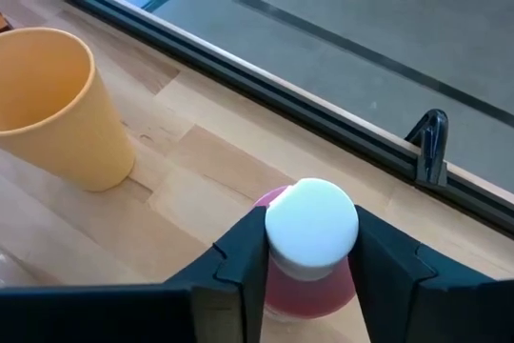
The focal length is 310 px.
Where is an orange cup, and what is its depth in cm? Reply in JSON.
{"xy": [51, 123], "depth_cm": 16.6}
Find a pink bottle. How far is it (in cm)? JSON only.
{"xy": [311, 213], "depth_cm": 8.8}
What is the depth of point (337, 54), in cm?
155.8
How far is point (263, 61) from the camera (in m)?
1.496
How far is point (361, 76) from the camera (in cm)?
150.0
